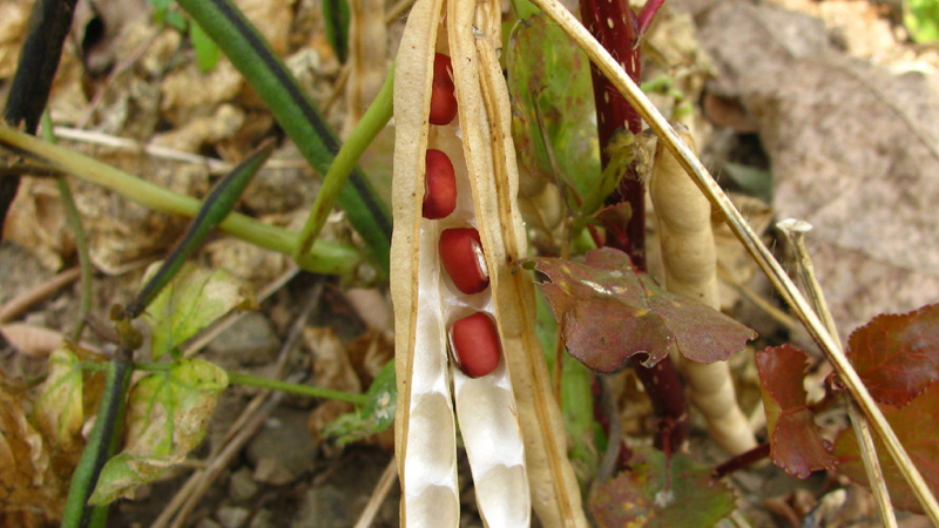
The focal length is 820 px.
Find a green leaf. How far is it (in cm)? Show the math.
Position in the image: (553, 107)
Opposite edges: (532, 18), (576, 194)
Span in the image = √((576 − 532)² + (194 − 18)²) = 181 px
Physical span ≈ 2.3 cm
Depth = focal length × physical span ÷ span in the image = 820 × 2.3 ÷ 181 = 10.4 cm
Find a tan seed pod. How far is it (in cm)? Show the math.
Position in the image: (696, 286)
Opposite edges: (663, 143), (731, 453)
Span in the image = √((731 − 663)² + (453 − 143)²) = 317 px
Physical span ≈ 3.8 cm
Depth = focal length × physical span ÷ span in the image = 820 × 3.8 ÷ 317 = 9.8 cm
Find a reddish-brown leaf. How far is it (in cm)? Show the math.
Position in the image: (632, 313)
Opposite edges: (540, 285), (740, 349)
Span in the image = √((740 − 540)² + (349 − 285)²) = 210 px
Physical span ≈ 2.1 cm
Depth = focal length × physical span ÷ span in the image = 820 × 2.1 ÷ 210 = 8.2 cm
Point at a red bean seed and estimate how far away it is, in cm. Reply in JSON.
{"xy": [443, 92], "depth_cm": 8.2}
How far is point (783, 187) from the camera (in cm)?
14.8
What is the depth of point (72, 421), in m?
0.104
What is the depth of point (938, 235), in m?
0.137
